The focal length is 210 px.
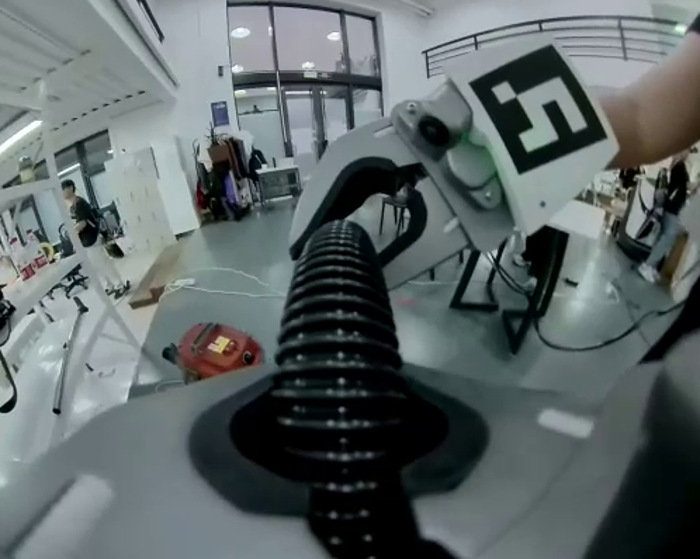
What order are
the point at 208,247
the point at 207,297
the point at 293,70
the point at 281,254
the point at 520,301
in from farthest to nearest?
the point at 293,70, the point at 208,247, the point at 281,254, the point at 207,297, the point at 520,301

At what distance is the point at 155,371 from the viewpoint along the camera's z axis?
92.9 cm

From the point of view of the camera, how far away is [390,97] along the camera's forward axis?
408.9 centimetres

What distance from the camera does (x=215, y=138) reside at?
2.791 m

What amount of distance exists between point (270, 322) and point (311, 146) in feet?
14.326

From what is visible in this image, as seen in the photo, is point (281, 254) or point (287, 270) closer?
point (287, 270)

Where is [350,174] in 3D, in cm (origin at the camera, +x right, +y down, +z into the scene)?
(0.1, -6.5, 12.1)

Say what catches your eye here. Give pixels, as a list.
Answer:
- hose (332, 302)

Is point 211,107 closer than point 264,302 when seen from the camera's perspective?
No

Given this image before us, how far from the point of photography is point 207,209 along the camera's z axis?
3.415 m

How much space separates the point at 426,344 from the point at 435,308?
32.3 cm

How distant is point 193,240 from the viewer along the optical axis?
8.967 feet

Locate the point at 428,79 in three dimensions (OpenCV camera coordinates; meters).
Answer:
(2.273, -5.347, 4.151)

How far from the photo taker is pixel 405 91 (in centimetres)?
416.2

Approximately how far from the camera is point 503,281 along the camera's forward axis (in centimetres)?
153.6

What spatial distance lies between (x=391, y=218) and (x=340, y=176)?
2.949 metres

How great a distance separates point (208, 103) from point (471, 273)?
479.4 cm

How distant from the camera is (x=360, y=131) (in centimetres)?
11.3
